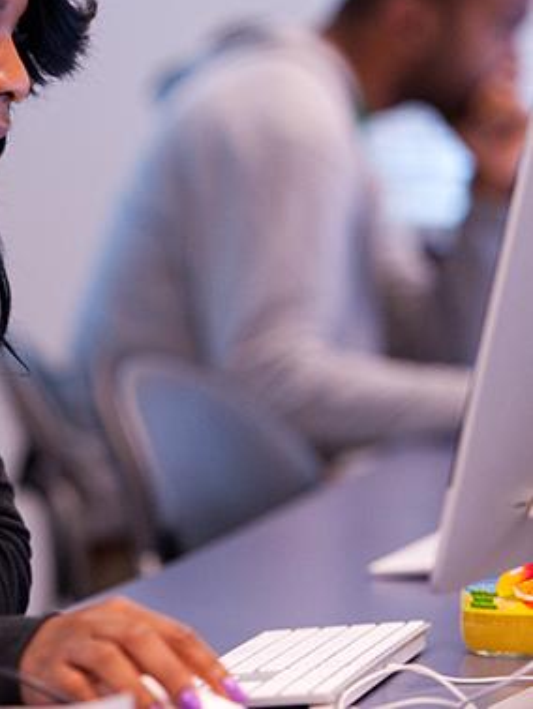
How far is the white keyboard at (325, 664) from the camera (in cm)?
245.4
